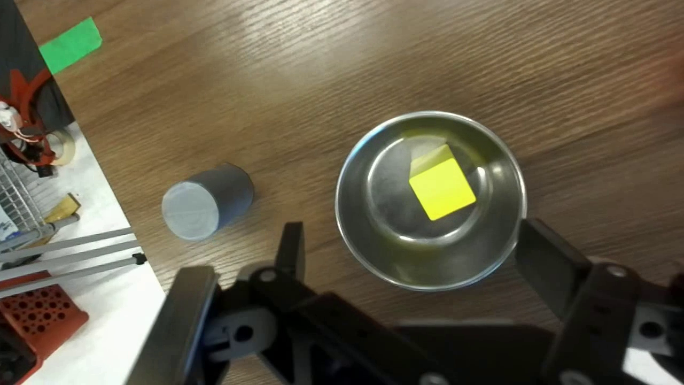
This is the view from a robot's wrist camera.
[request] I'm about to grab the silver bowl. How wide is it? (in meters)
[reply] 0.122 m
[request] Which one is deeper in the image, the silver bowl or the yellow block?
[reply] the silver bowl
